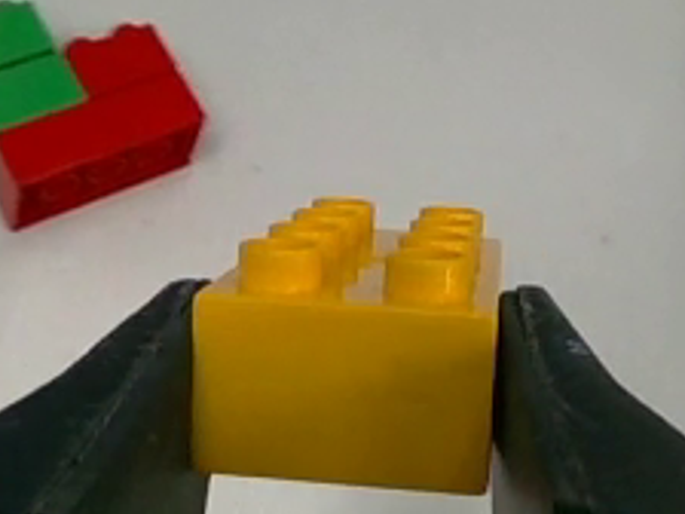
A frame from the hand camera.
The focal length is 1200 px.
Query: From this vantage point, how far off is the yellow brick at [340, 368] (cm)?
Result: 11.9 centimetres from the camera.
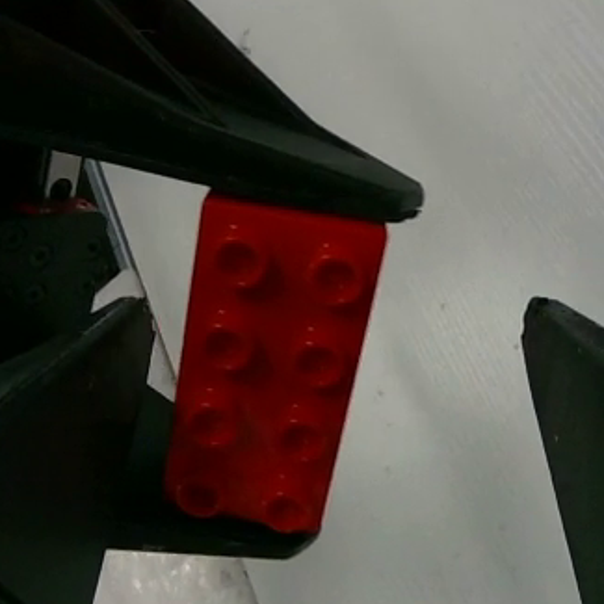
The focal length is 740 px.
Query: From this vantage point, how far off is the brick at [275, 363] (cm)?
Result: 12.9 centimetres from the camera.
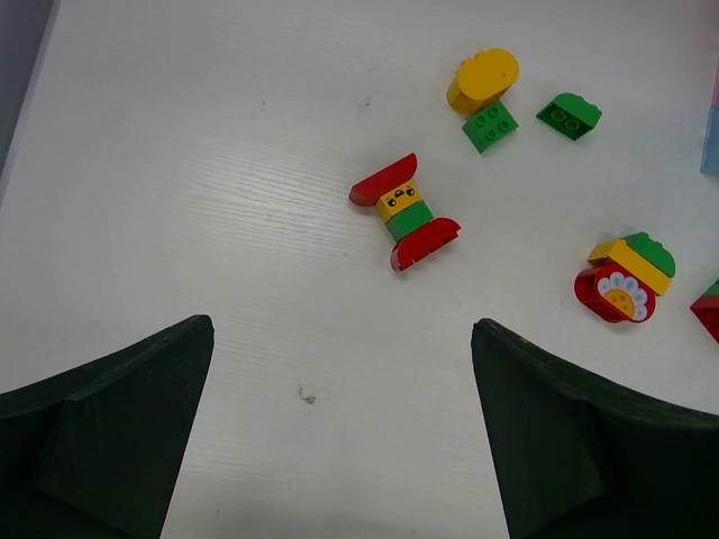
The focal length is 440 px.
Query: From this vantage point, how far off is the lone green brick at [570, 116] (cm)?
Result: 41.2 centimetres from the camera.
